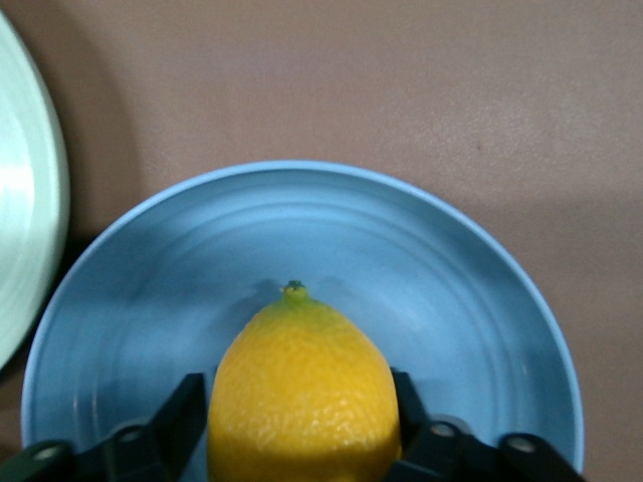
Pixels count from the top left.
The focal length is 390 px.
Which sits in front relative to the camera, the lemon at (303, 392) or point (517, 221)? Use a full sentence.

The lemon at (303, 392) and point (517, 221) differ in depth, and the closer of them is the lemon at (303, 392).

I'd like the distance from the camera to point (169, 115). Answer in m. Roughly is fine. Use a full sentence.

Point (169, 115) has a depth from the camera of 0.15 meters.

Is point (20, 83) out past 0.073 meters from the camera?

Yes.

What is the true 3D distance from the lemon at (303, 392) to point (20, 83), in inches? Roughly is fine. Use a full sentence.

The segment joining the lemon at (303, 392) and point (20, 83) has a length of 6 inches.

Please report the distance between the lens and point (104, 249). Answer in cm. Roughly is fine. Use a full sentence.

From the lens, point (104, 249) is about 13 centimeters away.

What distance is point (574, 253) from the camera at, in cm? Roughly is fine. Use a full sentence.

From where the picture was taken, point (574, 253) is about 15 centimeters away.

